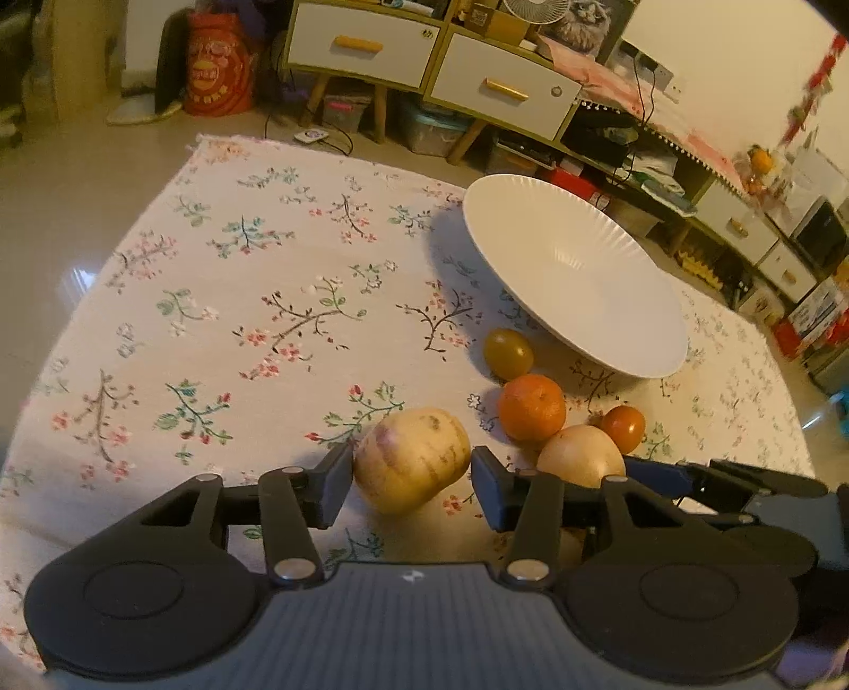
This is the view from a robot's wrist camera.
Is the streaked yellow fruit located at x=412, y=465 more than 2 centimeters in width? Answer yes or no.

Yes.

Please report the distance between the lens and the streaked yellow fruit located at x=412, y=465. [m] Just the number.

0.131

